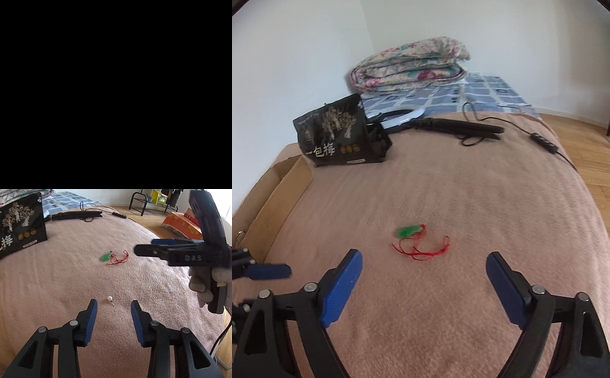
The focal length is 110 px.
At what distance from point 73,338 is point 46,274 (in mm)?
170

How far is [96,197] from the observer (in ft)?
4.293

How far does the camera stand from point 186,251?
105mm

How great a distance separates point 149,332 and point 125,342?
89mm

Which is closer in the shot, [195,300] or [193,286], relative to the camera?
[193,286]

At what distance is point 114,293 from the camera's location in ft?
0.636

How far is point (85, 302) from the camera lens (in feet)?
0.564

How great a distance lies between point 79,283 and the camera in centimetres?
19.0

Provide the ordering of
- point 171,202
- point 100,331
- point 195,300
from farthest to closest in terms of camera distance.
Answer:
1. point 171,202
2. point 195,300
3. point 100,331

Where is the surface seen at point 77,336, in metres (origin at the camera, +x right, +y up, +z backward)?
(-0.028, -0.039, -0.069)

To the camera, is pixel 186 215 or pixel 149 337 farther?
pixel 186 215

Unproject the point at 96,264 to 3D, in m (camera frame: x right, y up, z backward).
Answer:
(-0.041, 0.039, -0.225)

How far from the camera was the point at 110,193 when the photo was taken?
54.18 inches

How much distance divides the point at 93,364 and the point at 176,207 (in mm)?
3229

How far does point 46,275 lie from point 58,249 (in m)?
0.084

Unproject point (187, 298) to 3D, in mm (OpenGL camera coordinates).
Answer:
(176, -39, -221)

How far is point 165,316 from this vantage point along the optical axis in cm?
18.5

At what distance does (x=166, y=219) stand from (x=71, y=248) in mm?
1598

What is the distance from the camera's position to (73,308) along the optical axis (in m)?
0.161

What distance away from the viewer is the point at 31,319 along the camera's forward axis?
12.8cm

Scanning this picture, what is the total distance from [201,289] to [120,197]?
6.928 ft

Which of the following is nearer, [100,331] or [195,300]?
[100,331]

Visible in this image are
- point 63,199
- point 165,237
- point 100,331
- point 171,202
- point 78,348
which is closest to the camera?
point 78,348
